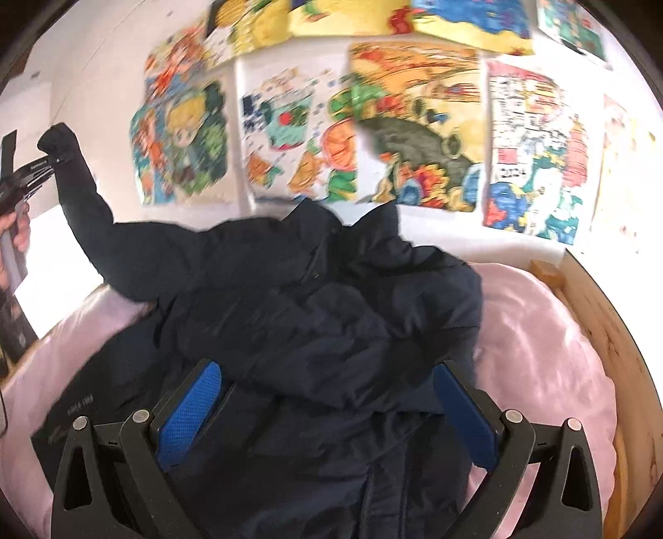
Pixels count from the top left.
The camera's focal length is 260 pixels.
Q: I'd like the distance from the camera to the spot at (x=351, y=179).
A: 49.7 cm
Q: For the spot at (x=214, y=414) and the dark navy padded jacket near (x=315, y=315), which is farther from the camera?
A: the dark navy padded jacket near (x=315, y=315)
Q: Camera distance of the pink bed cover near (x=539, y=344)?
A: 23.5 cm
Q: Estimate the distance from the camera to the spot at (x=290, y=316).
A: 34.3 cm
